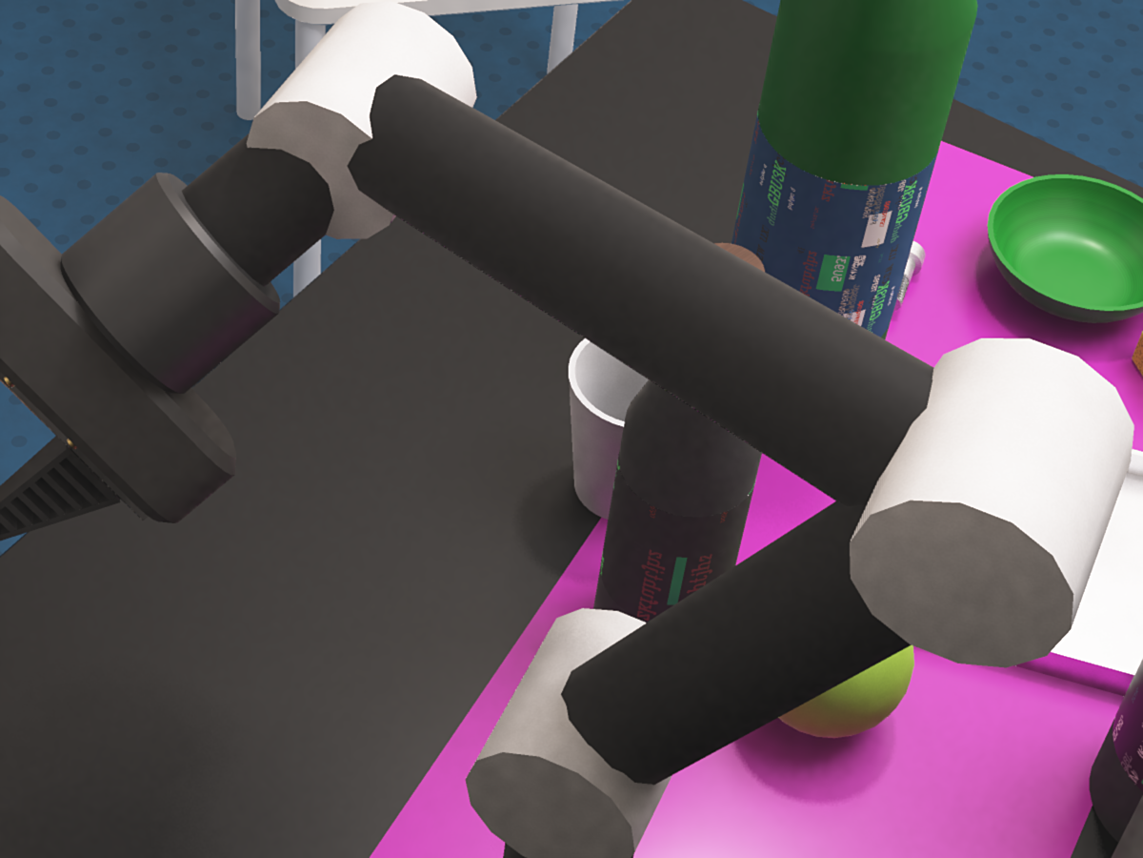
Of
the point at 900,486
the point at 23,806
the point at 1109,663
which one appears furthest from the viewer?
the point at 1109,663

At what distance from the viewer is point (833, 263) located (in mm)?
1088

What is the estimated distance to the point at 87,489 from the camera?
2.893 feet

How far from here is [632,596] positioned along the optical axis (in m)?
1.006

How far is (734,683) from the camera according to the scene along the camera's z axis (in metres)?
0.699

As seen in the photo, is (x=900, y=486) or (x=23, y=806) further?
(x=23, y=806)

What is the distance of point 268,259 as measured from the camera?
853 millimetres

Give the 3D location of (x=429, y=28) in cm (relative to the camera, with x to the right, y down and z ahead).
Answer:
(-5.4, -15.2, 86.0)

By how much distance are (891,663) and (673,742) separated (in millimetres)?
277

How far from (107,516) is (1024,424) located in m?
0.577

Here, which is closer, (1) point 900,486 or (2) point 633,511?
(1) point 900,486

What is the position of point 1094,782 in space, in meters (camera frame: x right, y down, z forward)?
(0.235, 0.158, 1.016)

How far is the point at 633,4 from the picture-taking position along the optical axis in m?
1.385

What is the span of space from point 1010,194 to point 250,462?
447 millimetres

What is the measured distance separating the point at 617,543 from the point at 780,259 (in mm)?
186

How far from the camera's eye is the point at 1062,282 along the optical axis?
1.245 m

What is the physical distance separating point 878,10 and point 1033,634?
44.4 centimetres

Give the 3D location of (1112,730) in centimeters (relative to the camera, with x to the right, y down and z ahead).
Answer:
(23.8, 13.3, 99.9)

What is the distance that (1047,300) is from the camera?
119.8cm

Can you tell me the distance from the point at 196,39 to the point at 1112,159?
113.5 centimetres

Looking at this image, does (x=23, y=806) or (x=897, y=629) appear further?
(x=23, y=806)

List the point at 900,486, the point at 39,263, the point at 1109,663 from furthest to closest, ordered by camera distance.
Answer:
the point at 1109,663
the point at 39,263
the point at 900,486

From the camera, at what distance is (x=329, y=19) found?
6.952 feet
